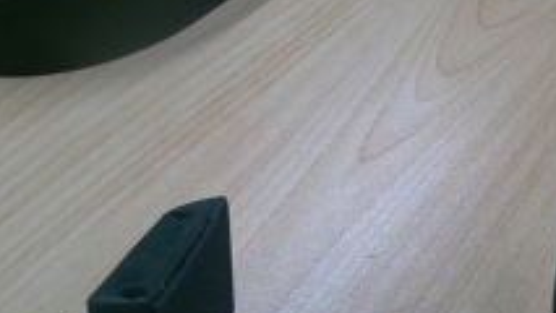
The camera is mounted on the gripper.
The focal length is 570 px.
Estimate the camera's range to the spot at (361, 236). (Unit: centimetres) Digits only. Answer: 14.9
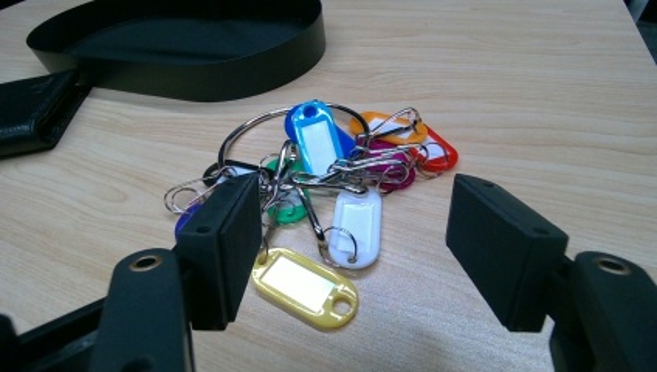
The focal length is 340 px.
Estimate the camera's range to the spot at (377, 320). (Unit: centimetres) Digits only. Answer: 12.5
